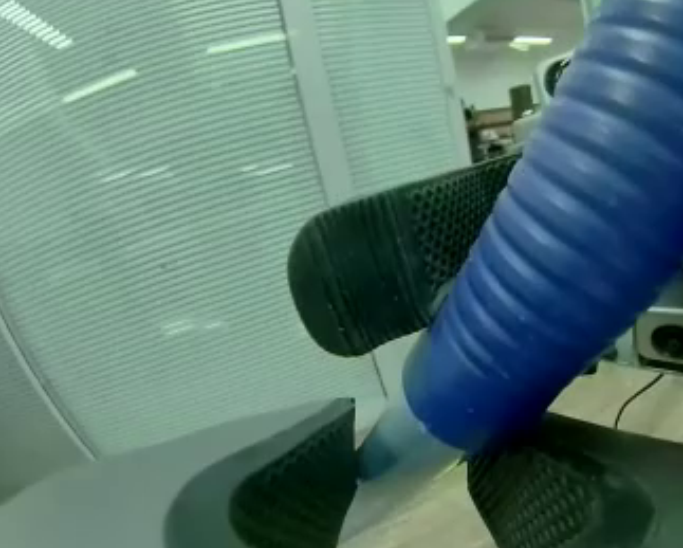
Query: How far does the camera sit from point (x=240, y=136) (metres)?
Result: About 0.909 m.
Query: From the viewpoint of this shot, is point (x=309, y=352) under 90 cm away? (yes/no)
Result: No.
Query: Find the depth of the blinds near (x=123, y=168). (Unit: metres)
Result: About 0.867 m.
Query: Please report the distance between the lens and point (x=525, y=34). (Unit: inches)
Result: About 141.3 in.
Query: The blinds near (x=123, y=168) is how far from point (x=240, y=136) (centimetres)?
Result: About 36.4 cm.
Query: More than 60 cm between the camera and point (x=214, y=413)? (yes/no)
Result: Yes.
